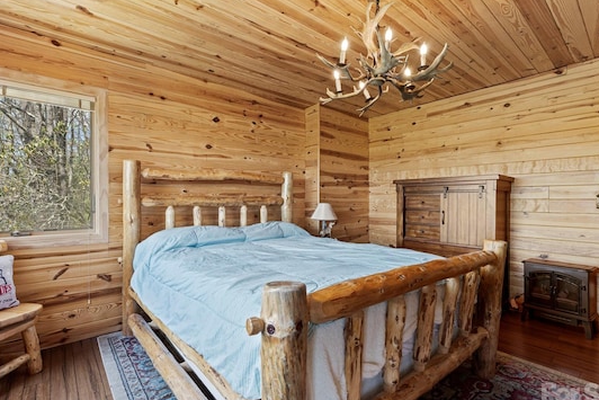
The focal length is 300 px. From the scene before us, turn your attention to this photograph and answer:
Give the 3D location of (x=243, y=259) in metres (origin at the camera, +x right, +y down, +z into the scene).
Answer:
(-0.39, 0.42, 2.08)

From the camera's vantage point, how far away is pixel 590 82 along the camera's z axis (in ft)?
9.65

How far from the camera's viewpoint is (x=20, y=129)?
2403 millimetres

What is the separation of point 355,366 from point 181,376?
995 millimetres

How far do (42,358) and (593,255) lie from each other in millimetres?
4805

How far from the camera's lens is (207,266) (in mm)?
1839

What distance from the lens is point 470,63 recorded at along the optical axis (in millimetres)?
2962

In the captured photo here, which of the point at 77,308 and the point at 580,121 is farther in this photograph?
the point at 580,121

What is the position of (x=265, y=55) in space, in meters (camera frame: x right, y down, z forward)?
(-0.32, -1.32, 2.79)

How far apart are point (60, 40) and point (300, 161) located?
2.68 m

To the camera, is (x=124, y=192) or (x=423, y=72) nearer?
(x=423, y=72)

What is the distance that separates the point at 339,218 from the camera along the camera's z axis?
4.31 m

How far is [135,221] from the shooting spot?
8.63ft

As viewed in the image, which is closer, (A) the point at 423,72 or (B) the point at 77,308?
(A) the point at 423,72

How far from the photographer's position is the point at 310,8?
212 centimetres

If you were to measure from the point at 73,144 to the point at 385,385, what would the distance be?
299 centimetres

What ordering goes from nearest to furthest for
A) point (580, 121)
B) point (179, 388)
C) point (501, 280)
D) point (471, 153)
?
point (179, 388) < point (501, 280) < point (580, 121) < point (471, 153)

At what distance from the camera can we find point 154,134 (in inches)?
116

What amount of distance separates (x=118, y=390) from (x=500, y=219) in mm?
3648

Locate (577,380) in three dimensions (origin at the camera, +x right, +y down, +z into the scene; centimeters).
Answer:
(183, 119, 196)

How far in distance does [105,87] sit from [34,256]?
5.06 ft

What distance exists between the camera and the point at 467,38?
2509 mm

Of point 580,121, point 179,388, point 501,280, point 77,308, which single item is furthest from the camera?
point 580,121
